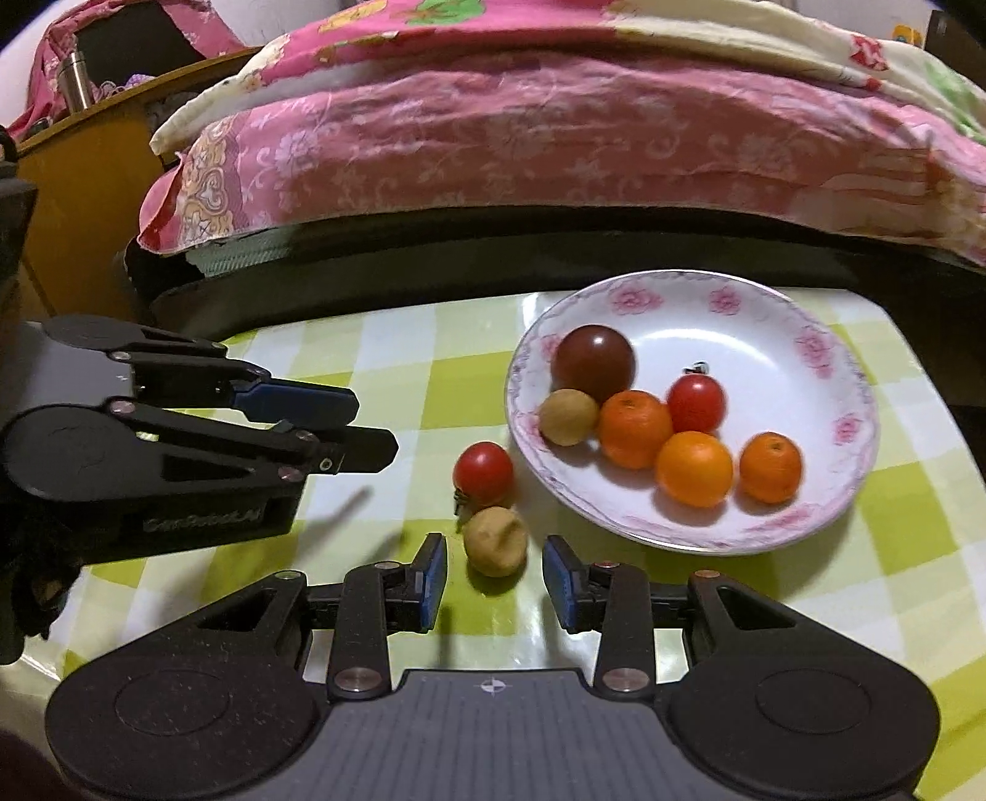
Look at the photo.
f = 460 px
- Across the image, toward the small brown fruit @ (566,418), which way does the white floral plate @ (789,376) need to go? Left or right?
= left
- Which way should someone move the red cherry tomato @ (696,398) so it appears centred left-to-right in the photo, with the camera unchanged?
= left
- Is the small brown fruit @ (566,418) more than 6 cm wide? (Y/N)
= N
